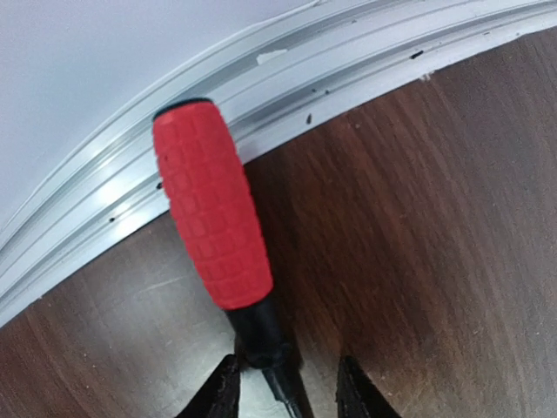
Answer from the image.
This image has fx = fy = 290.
1. Using depth, how far is point [452, 93] from point [150, 289]?
0.127 metres.
2. Estimate the distance from the camera to point [122, 342].
0.099 metres.
3. Does point [419, 98] fall at a range of less than 0.16 metres from the camera? Answer yes or no.
Yes.
4. please estimate depth for point [452, 93]
0.084 metres.
